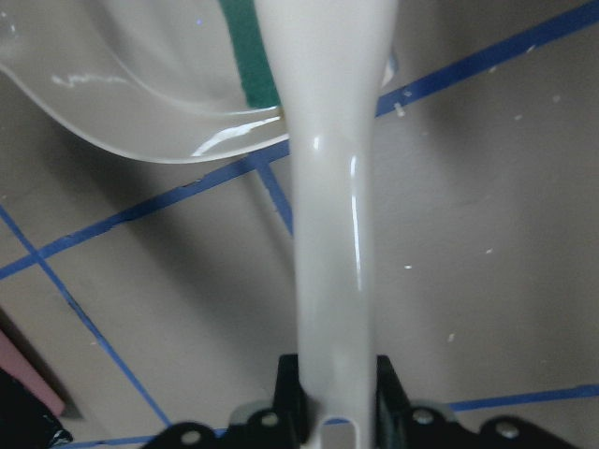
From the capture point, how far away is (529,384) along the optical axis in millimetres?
307

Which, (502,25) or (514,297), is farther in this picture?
(514,297)

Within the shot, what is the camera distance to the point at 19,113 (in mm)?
309

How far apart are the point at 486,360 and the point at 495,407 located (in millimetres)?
48

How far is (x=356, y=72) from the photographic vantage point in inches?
4.47

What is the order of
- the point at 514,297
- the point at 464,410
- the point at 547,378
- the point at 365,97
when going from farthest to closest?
the point at 464,410, the point at 547,378, the point at 514,297, the point at 365,97

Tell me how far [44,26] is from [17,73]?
0.145ft

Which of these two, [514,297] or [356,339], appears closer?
[356,339]

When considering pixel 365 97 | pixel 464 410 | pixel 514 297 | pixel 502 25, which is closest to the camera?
pixel 365 97

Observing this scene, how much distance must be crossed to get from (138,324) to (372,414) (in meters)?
0.306

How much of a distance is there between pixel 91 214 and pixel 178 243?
75 mm

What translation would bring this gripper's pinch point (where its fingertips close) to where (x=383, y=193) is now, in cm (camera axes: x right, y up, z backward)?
(3.8, 7.8, -10.5)

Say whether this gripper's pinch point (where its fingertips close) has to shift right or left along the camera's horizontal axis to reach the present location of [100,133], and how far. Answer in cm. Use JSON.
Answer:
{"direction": "left", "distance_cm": 11.8}

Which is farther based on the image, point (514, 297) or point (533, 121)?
point (514, 297)

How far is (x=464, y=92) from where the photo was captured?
0.226m

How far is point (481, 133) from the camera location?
9.21 inches

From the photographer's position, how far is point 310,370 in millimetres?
129

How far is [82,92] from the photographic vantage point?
24.3 cm

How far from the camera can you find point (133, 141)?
23.5 centimetres

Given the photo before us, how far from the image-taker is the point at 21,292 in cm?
41.0

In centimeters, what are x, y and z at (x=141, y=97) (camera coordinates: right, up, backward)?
(-9.8, 7.9, -26.8)

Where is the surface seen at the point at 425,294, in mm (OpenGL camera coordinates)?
(84, -46, -293)

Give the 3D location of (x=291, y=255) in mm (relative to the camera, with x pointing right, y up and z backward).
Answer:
(-7, -21, -307)

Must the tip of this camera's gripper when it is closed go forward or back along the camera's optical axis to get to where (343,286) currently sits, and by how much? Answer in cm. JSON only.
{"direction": "back", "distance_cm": 3.8}

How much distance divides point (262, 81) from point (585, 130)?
0.166 m

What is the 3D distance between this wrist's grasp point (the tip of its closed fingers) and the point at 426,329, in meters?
0.166

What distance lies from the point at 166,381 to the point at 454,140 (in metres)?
0.341
